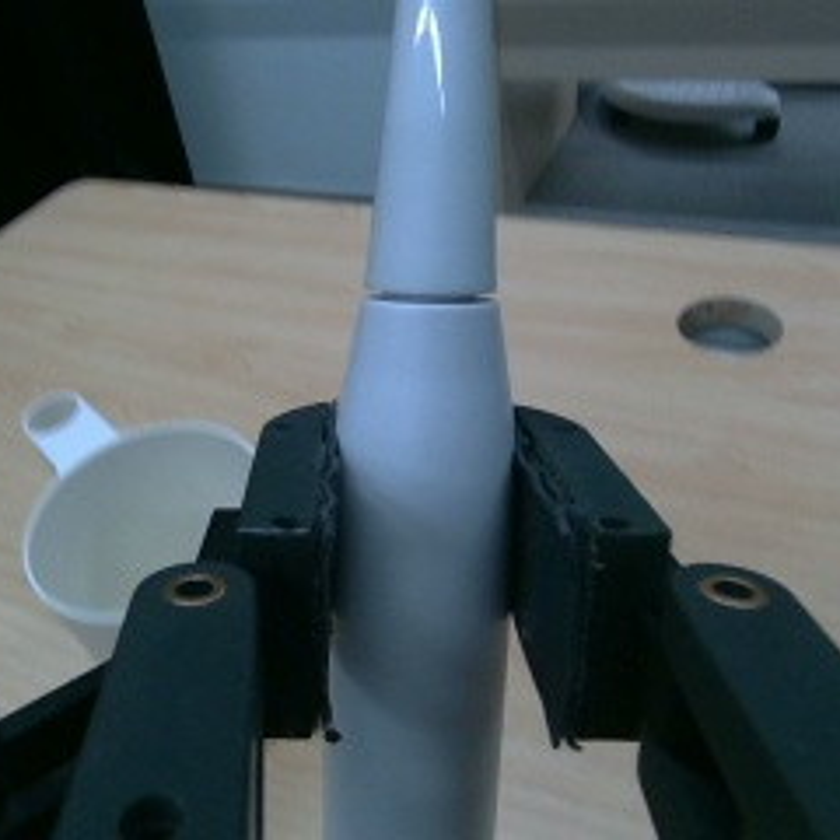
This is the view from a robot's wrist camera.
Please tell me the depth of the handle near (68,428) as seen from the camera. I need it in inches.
10.3 in
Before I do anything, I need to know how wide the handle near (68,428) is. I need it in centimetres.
2.3 cm
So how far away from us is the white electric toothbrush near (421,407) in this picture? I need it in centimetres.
9.0 cm
